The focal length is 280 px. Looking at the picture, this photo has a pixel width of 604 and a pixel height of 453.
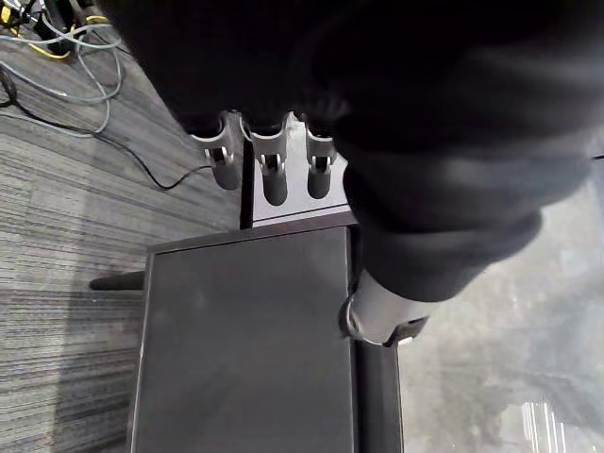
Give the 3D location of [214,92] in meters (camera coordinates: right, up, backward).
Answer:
(-0.020, 0.030, -0.059)

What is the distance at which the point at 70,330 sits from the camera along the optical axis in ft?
1.796

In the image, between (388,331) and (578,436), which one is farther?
(578,436)

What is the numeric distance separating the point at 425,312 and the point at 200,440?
0.345 metres

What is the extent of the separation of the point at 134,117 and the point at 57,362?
0.553 metres

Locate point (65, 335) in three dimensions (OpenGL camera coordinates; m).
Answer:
(-0.463, -0.186, -0.541)

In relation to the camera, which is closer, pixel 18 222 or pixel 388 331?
pixel 388 331

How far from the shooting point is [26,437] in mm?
476

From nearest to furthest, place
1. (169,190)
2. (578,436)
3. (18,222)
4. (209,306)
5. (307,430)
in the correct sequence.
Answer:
1. (578,436)
2. (307,430)
3. (209,306)
4. (18,222)
5. (169,190)

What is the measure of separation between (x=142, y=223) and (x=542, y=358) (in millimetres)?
757

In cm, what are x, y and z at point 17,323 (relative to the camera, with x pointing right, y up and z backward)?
(-50.2, -14.8, -48.5)

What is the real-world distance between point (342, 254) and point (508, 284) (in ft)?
0.444

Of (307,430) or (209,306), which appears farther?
(209,306)

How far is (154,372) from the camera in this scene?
1.249 feet

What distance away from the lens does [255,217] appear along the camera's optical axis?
95.2cm

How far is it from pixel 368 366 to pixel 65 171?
0.672 meters

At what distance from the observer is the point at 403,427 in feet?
0.750

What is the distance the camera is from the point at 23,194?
1.671 feet

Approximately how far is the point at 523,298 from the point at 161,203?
765mm

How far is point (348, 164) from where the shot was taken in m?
0.061

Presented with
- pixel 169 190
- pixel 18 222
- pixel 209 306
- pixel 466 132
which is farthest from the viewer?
pixel 169 190

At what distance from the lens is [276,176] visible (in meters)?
0.144

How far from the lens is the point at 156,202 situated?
2.378ft
